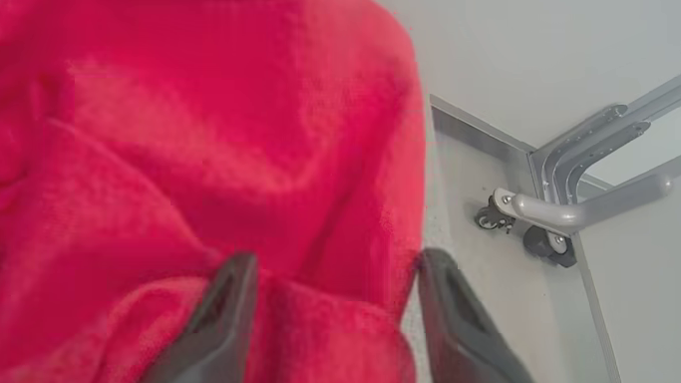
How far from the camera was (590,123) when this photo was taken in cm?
85.3

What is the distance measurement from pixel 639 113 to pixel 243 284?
89.7 cm

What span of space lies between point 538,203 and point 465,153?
0.523ft

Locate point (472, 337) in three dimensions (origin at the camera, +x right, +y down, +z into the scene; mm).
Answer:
(22, 25, 82)

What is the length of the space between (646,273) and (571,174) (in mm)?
260

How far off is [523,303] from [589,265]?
0.121 meters

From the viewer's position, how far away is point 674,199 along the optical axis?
0.717 m

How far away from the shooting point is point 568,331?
0.840m

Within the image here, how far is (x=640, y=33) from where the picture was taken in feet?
2.288

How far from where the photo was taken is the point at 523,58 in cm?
73.6

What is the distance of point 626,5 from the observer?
2.156ft

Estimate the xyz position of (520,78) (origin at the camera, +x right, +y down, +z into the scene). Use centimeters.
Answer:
(27.3, -17.2, 76.8)

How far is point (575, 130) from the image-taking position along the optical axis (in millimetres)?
872

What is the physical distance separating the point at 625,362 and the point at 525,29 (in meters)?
0.498

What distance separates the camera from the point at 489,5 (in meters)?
0.656

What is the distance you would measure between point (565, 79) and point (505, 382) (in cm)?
79.5

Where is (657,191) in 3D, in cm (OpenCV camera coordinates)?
(46.7, 0.0, 73.5)

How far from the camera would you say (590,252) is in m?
0.802
